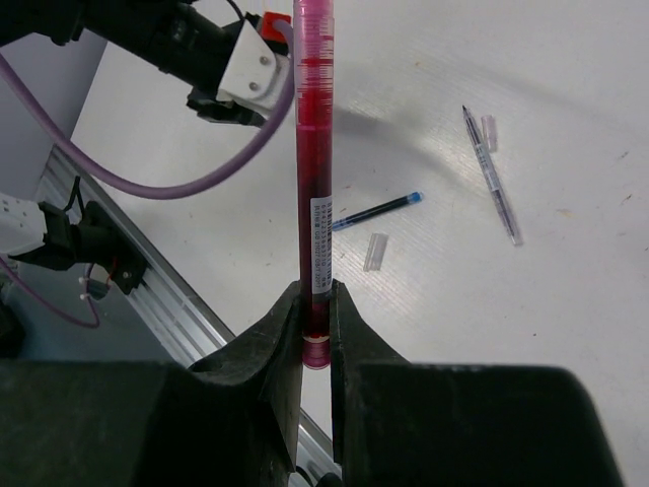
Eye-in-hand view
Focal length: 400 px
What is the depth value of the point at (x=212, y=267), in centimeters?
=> approximately 56.1 cm
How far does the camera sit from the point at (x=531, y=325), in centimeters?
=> approximately 35.7 cm
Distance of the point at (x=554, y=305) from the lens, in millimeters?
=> approximately 349 mm
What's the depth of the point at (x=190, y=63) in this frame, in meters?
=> approximately 0.329 m
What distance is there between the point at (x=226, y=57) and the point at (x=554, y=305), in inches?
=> approximately 14.0 in
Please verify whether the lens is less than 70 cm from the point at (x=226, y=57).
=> yep
